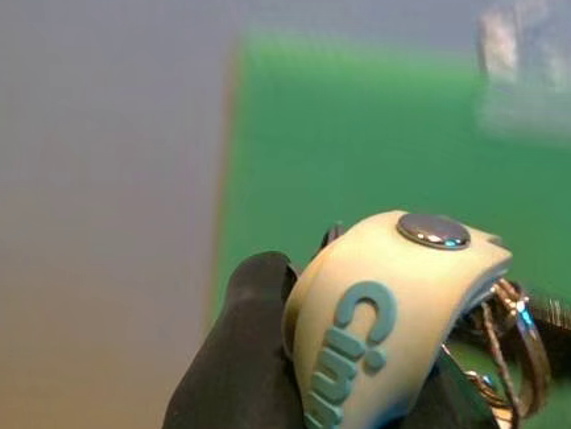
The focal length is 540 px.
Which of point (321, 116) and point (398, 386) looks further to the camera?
point (321, 116)

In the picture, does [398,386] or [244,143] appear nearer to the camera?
[398,386]

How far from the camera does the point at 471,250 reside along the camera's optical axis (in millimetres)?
65

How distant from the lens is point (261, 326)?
6.9cm

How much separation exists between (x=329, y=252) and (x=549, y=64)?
0.196 m

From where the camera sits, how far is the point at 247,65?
0.672 feet

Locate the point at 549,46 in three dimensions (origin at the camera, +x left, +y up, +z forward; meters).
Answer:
(-0.103, 0.066, 0.217)

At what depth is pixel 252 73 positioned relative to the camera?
0.676 feet

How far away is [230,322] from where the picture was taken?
0.233 feet

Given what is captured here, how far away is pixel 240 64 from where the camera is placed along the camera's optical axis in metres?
0.205

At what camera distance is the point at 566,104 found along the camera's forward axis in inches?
8.93

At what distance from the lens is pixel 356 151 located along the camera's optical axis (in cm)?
22.1

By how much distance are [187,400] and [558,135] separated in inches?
8.66

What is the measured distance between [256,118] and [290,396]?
0.534ft

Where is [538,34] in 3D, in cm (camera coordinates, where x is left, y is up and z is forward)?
(-9.8, 6.9, 21.4)

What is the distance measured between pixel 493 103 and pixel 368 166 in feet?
0.183

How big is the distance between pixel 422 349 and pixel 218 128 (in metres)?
0.168

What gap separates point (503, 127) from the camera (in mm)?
226

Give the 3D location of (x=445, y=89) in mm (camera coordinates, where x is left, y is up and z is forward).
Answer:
(-63, 49, 217)

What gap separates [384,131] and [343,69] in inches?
1.19

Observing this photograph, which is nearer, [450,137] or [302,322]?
[302,322]
